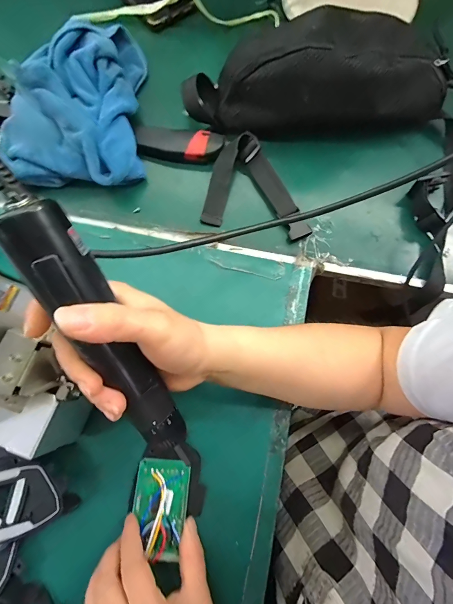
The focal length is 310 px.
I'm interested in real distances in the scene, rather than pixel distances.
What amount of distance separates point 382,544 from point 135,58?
62.9 cm

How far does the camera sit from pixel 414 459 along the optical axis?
0.773ft

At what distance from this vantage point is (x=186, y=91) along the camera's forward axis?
14.65 inches

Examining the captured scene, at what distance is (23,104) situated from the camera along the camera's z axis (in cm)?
36.0

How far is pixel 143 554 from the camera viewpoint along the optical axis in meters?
0.254

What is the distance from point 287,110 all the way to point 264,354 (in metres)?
0.306

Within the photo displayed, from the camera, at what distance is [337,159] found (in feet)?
1.380

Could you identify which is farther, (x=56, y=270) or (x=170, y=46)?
(x=170, y=46)

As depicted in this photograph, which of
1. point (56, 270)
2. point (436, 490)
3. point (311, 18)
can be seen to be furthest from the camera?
point (311, 18)

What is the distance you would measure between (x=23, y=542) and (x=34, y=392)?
0.534 feet

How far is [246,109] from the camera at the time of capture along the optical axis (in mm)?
378

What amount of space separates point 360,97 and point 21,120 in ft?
1.279

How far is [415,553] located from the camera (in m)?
0.212

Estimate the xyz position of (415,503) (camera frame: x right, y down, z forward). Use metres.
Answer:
(0.143, 0.152, 0.222)

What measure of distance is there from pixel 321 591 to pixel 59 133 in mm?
560

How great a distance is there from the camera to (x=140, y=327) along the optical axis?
0.180 metres

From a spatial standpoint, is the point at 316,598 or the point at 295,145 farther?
the point at 295,145

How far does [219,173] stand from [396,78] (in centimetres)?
21.7

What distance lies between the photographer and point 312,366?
260 millimetres

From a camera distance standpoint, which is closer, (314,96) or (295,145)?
(314,96)

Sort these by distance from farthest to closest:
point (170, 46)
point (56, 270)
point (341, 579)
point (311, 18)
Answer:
point (170, 46) > point (311, 18) > point (341, 579) > point (56, 270)

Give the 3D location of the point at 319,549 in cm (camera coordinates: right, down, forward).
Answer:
(9.8, 26.0, 31.2)

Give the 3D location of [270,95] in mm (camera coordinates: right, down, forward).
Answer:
(53, -243, 364)
